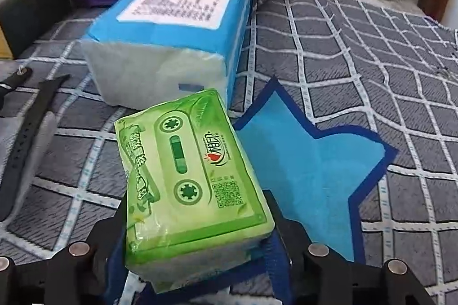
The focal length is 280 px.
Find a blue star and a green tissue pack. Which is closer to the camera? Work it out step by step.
Blue star: at (318, 165), depth: about 14.5 cm
Green tissue pack: at (193, 179), depth: about 10.1 cm
Comparison: 10.1 < 14.5
Answer: green tissue pack
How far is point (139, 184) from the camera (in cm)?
10.1
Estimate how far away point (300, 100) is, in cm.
18.8
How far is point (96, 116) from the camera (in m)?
0.178
